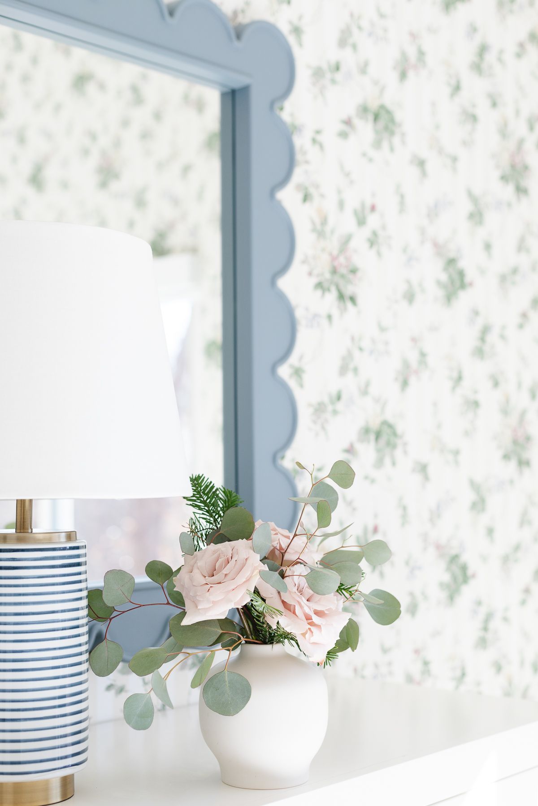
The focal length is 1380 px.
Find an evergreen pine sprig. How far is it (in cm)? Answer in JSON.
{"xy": [208, 508], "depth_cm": 149.3}
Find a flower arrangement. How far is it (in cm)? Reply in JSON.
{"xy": [245, 593], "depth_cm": 134.7}
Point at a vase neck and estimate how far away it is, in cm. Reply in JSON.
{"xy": [263, 649], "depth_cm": 142.2}
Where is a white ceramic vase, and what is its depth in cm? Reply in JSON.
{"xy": [269, 720], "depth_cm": 137.6}
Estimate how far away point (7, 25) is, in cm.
166.2
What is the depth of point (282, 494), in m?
1.908
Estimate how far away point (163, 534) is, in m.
1.787
